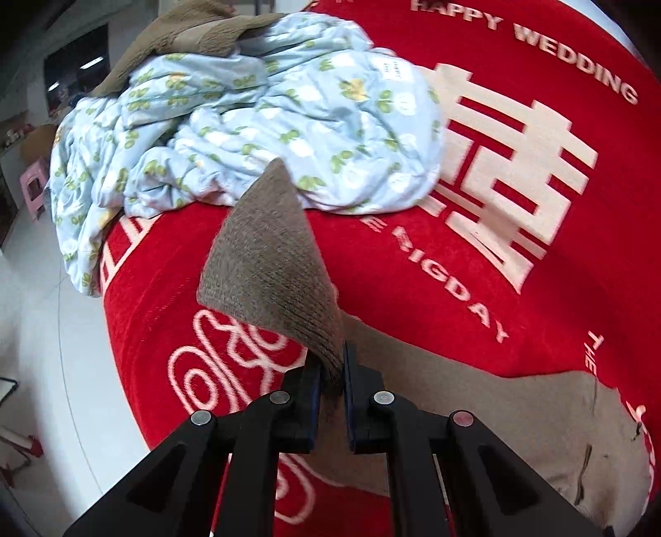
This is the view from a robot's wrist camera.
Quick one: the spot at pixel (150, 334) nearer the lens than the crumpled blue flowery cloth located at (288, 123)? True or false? true
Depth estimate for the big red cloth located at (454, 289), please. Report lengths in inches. I'd say 10.4 in.
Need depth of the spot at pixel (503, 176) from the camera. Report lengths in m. I'd say 0.298 m.
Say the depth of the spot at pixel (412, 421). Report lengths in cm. Estimated at 6.5 cm.
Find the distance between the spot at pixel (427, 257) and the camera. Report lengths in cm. It's 28.3 cm away.
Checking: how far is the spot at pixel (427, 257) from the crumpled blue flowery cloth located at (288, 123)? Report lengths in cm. I'd say 23.4 cm.
